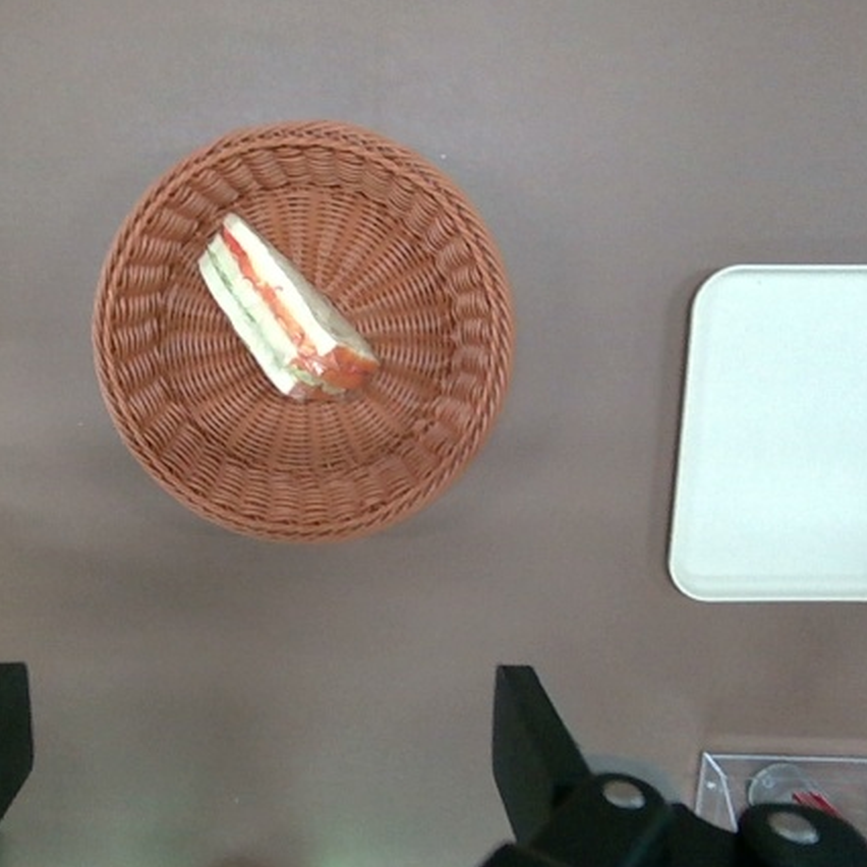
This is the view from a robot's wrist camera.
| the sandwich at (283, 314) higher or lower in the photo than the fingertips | higher |
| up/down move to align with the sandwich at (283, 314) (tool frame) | up: 6.4 centimeters |
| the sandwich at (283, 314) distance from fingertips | 35.1 centimeters |
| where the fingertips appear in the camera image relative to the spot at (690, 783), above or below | above |
